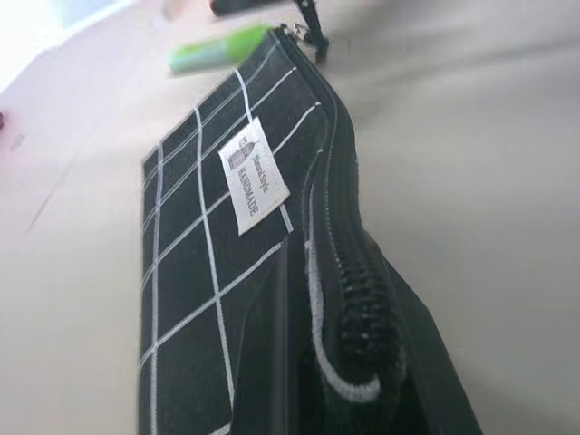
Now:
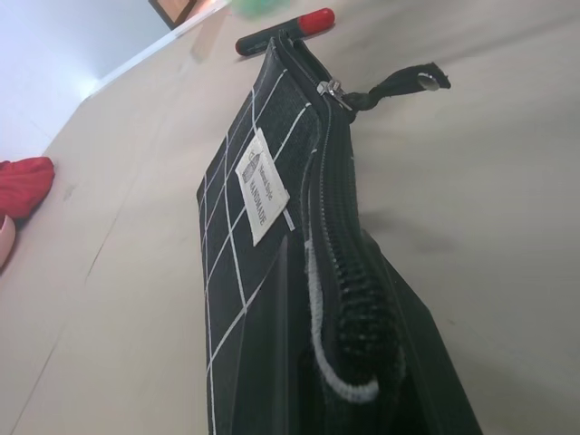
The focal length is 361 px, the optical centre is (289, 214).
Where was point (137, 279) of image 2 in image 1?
[85, 228]
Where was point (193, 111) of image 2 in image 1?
[160, 67]
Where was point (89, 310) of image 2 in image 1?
[30, 258]
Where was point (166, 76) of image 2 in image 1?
[135, 32]
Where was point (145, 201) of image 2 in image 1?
[101, 153]
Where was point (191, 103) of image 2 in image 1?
[159, 59]
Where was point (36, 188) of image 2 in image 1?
out of view
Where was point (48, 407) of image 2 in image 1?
out of view
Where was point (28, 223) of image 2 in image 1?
out of view
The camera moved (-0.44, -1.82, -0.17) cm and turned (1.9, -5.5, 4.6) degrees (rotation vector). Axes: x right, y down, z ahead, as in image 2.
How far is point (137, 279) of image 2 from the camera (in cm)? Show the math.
Same point in image 1: (85, 228)
Lens distortion: small
Corrected for the turn = (85, 228) rotated by (-1.9, 5.5, -4.6) degrees = (130, 253)
Disparity in y = 253 − 279 = -26 px
Pixels from centre = 253 − 214 = 39 px
Depth = (focal length × move down − pixels from centre × move ahead) / disparity = (361 × (-1.82) − 39 × (-0.17)) / (-26) = (-657.02 − (-6.63)) / (-26) = -650.39 / (-26) = 25.0 cm
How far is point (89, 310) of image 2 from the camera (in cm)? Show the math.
Same point in image 1: (30, 258)
Lens distortion: small
Corrected for the turn = (30, 258) rotated by (-1.9, 5.5, -4.6) degrees = (83, 285)
Disparity in y = 285 − 310 = -25 px
Pixels from centre = 285 − 214 = 71 px
Depth = (focal length × move down − pixels from centre × move ahead) / disparity = (361 × (-1.82) − 71 × (-0.17)) / (-25) = (-657.02 − (-12.07)) / (-25) = -644.95 / (-25) = 25.8 cm
